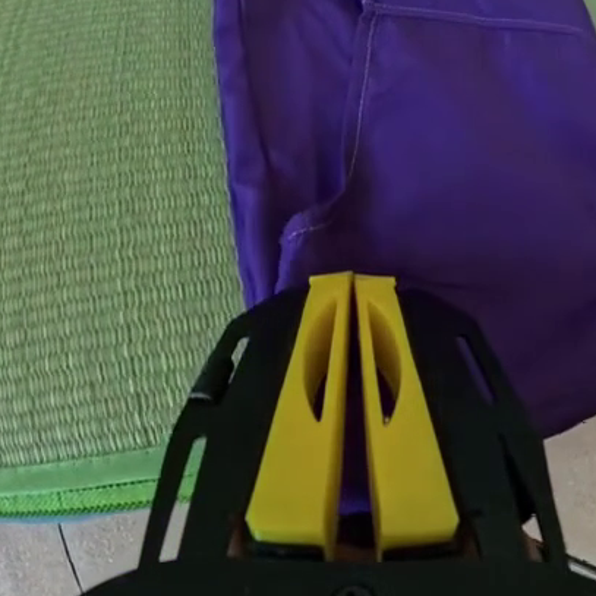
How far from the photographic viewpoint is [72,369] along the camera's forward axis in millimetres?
263

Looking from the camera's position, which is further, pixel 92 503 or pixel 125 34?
pixel 125 34

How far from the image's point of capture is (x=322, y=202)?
0.28m

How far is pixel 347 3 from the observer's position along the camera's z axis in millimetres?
328

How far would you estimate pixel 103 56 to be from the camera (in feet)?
1.05

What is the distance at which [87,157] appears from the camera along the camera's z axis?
0.980 feet

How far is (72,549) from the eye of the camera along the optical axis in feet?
3.08

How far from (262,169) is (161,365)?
0.15 meters

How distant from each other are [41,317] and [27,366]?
3.7cm

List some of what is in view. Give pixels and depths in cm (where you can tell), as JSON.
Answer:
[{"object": "green woven mat", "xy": [41, 164], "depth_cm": 29.0}, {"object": "purple vest", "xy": [435, 122]}]

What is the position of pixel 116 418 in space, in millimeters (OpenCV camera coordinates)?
(-124, 80, 260)

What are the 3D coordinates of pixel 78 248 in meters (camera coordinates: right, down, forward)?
(-0.162, -0.036, 0.282)

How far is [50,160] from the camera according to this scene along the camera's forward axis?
0.961 ft

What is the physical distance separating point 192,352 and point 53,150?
0.663 ft

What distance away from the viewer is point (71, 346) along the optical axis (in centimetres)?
26.6

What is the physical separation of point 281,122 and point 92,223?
6.35 inches
